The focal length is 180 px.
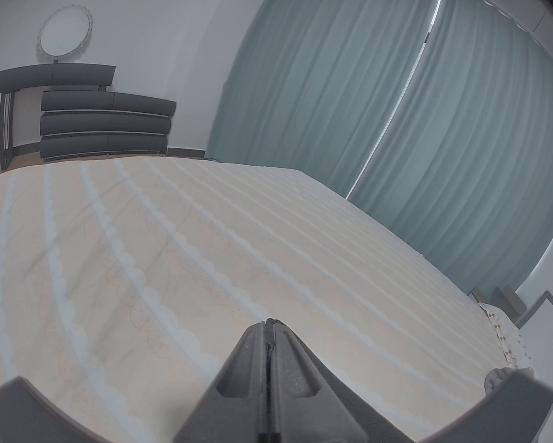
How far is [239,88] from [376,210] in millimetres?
1761

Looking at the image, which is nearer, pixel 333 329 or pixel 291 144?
pixel 333 329

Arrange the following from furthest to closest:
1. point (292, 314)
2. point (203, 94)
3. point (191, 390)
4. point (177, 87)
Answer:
point (203, 94) > point (177, 87) > point (292, 314) > point (191, 390)

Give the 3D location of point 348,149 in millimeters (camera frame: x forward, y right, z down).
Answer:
(1266, 539, -543)

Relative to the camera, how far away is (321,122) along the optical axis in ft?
4.38

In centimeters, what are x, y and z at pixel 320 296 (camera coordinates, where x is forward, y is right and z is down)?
(24.0, 6.4, 10.7)

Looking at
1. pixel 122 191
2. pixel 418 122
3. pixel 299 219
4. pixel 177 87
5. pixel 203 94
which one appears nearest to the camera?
pixel 122 191

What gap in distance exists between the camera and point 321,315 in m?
0.21

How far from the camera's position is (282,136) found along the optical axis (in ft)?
5.08

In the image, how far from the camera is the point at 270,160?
167.6 cm

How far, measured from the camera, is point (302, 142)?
1467 mm

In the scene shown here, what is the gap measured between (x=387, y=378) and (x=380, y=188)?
4.217ft

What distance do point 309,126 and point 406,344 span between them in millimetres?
1544

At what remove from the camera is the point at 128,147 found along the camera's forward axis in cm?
128.2

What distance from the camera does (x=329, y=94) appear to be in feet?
4.07

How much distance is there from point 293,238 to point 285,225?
43mm

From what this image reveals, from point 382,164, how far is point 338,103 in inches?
22.69

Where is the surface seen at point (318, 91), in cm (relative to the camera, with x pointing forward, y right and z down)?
(128.0, 34.3, -106.5)

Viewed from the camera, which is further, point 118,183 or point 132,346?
point 118,183

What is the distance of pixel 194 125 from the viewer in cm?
171.9

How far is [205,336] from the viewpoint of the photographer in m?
0.13

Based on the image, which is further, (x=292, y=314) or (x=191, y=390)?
(x=292, y=314)

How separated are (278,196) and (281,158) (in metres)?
1.18
